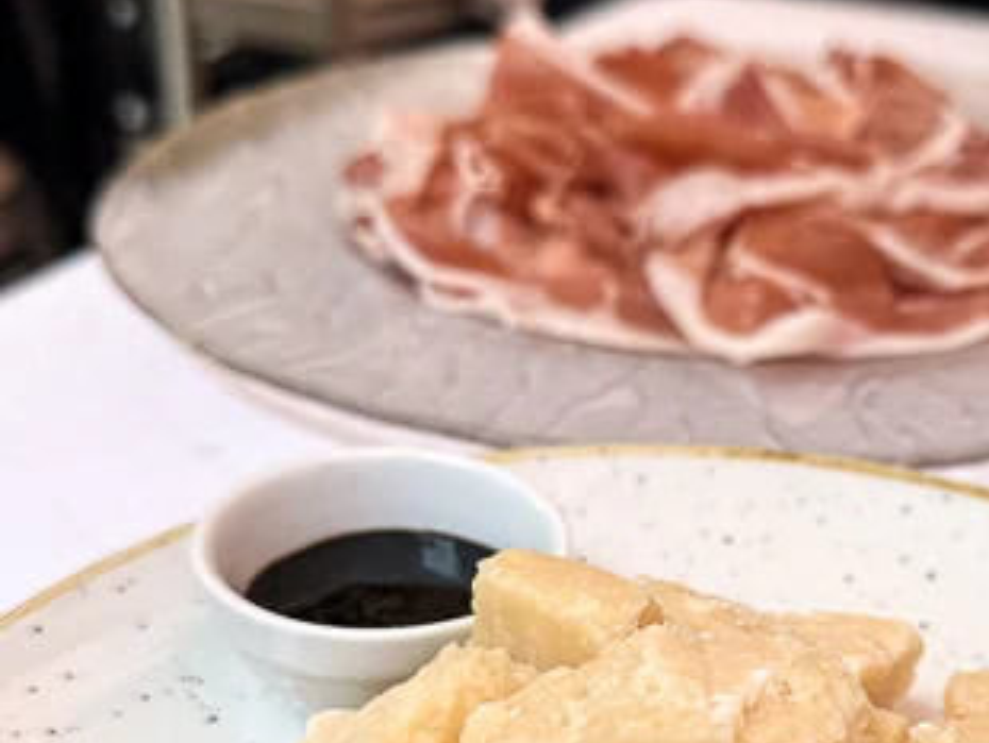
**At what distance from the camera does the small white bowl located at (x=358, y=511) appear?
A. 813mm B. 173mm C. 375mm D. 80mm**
C

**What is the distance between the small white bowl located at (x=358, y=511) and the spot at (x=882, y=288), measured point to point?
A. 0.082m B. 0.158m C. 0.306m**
B

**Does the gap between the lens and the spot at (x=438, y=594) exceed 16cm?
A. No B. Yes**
B

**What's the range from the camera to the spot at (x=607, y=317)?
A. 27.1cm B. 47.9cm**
B

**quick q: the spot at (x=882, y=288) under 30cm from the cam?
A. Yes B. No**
B

